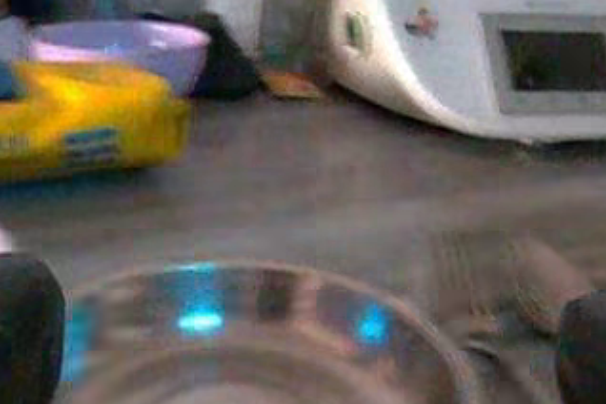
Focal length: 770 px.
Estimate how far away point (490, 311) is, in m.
0.346
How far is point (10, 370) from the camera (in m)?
0.080
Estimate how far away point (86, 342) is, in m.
0.271
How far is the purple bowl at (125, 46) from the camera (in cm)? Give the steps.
Physical span ≈ 13.6 cm
Endpoints: (43, 26), (202, 66)
Apparent span = sqrt((202 - 43)^2 + (66 - 26)^2) = 164 px
Distance from the camera = focal length * physical span / apparent span = 770 * 13.6 / 164 = 63.9 cm
